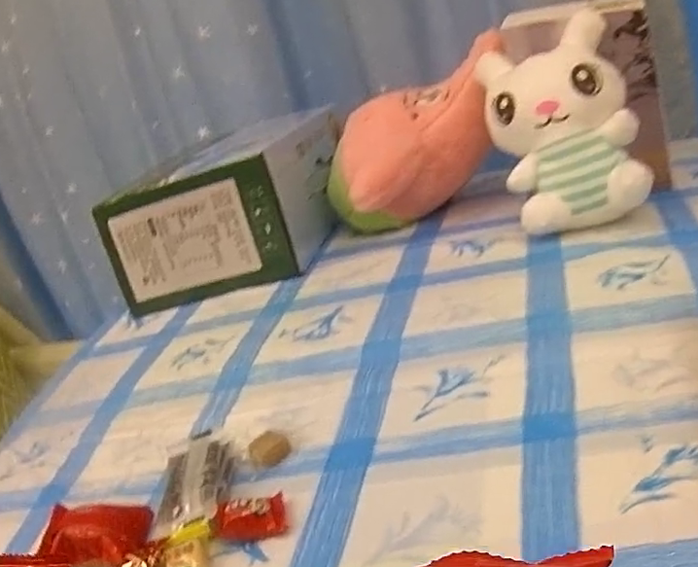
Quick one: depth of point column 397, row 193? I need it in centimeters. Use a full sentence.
The range from the camera to point column 397, row 193 is 69.0 cm.

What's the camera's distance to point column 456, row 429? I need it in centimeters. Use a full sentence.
Looking through the camera, point column 456, row 429 is about 40.5 cm away.

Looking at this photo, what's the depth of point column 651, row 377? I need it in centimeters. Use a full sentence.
The distance from the camera to point column 651, row 377 is 38.9 cm.

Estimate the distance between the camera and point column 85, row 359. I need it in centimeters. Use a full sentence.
Along the camera's viewing axis, point column 85, row 359 is 71.6 cm out.

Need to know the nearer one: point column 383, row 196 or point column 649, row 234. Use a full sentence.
Of point column 383, row 196 and point column 649, row 234, nearest the camera position is point column 649, row 234.

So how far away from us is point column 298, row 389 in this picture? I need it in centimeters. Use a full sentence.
The z-distance from the camera to point column 298, row 389 is 50.6 cm.

